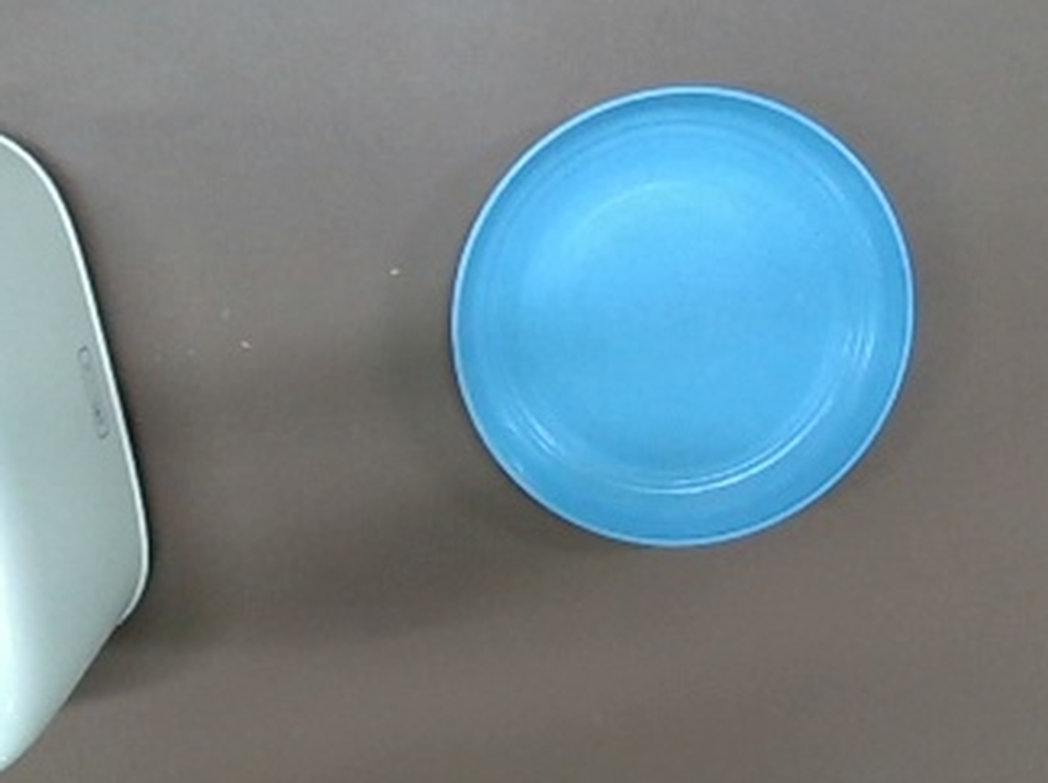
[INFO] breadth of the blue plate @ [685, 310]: 20 cm
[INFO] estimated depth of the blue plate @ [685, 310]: 55 cm
